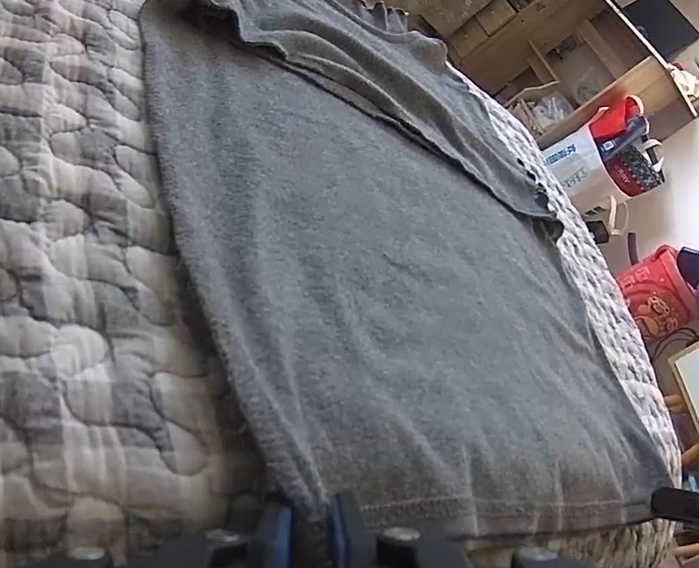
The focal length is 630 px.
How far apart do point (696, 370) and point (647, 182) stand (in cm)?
71.0

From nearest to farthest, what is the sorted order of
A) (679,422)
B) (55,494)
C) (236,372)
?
(55,494) → (236,372) → (679,422)

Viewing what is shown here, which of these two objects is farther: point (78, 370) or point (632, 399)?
point (632, 399)

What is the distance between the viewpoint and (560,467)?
0.301 meters

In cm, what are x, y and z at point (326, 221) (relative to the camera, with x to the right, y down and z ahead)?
(-1.0, -2.7, 27.7)

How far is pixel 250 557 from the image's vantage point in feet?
0.309

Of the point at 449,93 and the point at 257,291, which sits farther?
the point at 449,93

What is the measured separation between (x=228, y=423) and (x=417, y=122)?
0.970 feet

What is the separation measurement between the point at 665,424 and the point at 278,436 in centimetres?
48.8

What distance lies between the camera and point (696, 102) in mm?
2061

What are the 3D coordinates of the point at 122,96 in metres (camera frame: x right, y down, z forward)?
(-0.086, -0.075, 0.228)

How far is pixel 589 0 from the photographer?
241.8cm

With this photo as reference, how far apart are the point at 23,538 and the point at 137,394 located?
0.163ft

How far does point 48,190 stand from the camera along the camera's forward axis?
6.91 inches

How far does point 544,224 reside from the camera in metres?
0.507

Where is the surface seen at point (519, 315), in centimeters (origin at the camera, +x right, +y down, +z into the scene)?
(10.4, 1.8, 37.6)

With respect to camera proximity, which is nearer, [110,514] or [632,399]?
[110,514]

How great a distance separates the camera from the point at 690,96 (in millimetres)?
2059

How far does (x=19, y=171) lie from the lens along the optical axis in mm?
173

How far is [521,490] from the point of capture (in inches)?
10.30

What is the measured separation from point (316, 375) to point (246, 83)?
0.552 ft

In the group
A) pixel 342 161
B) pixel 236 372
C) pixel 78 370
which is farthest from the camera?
pixel 342 161

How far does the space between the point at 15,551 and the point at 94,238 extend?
0.096 meters
